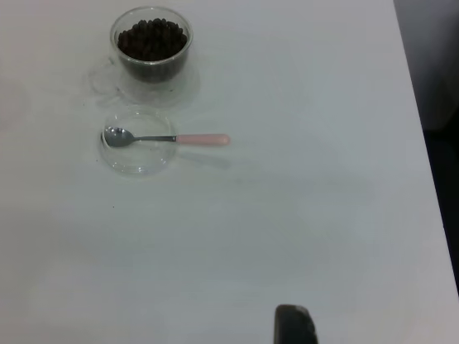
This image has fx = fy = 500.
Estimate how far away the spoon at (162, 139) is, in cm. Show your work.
Real size ≈ 13.8 cm
Endpoints: (102, 136), (227, 144)
Apparent size = √((227 − 102)² + (144 − 136)²) = 125 px
Distance from the camera = focal length × real size ÷ apparent size = 500 × 13.8 ÷ 125 = 55.2 cm
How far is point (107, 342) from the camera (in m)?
0.45
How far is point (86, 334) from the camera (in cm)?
45.7
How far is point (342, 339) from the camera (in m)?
0.46
